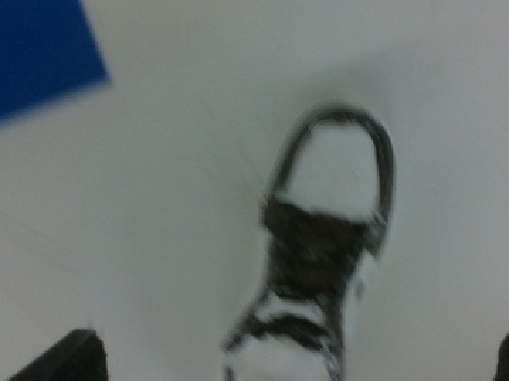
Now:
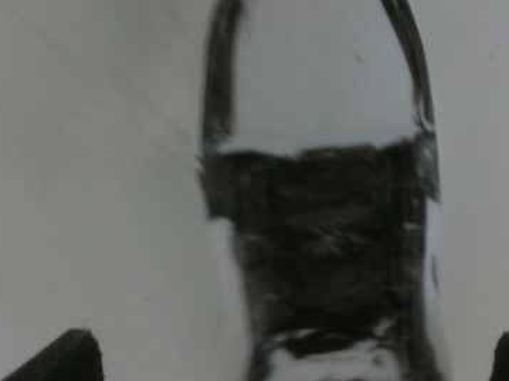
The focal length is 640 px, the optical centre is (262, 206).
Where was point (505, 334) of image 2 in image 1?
on the gripper
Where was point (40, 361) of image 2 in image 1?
on the gripper
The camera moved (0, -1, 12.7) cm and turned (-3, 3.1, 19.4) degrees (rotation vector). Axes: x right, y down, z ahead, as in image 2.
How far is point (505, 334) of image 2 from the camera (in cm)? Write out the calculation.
Match in image 1: it moves with the camera, so can't triangulate
Estimated depth ≈ 11.7 cm
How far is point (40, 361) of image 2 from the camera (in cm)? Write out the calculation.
Match in image 1: it moves with the camera, so can't triangulate
Estimated depth ≈ 10.0 cm
